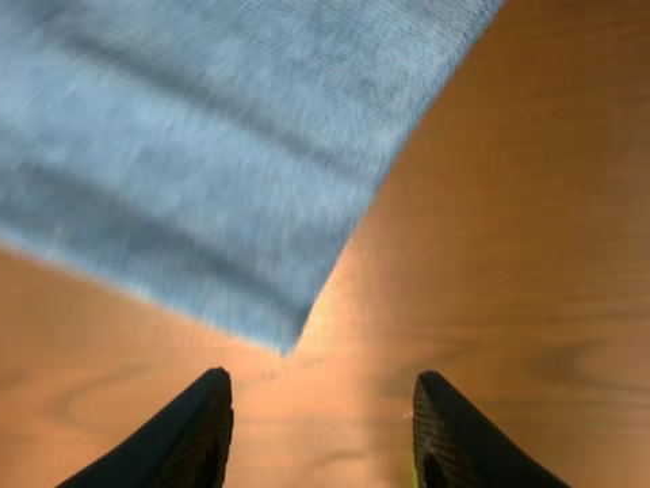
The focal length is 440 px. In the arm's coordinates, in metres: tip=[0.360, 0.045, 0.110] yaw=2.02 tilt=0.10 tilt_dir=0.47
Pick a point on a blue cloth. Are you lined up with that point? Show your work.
Blue cloth: pixel (157, 137)
Spot straight below the gripper: (322, 182)
Error right in the picture: about -0.072 m
Error up in the picture: about 0.020 m
Picture right, in the arm's axes = (cos(yaw), sin(yaw)) = (cos(2.02), sin(2.02)) = (-0.434, 0.901)
Picture up, in the arm's axes = (-sin(yaw), cos(yaw)) = (-0.901, -0.434)
Move = error right * picture right + error up * picture up = -0.072 * (-0.434, 0.901) + 0.020 * (-0.901, -0.434) = (0.013, -0.074) m
New position = tip + move = (0.360, 0.045) + (0.013, -0.074) = (0.373, -0.029) m
Length of the move = sqrt(0.013^2 + (-0.074)^2) = 0.075 m
Lined up (within 0.02 m)? 0.075 >= 0.02, so no
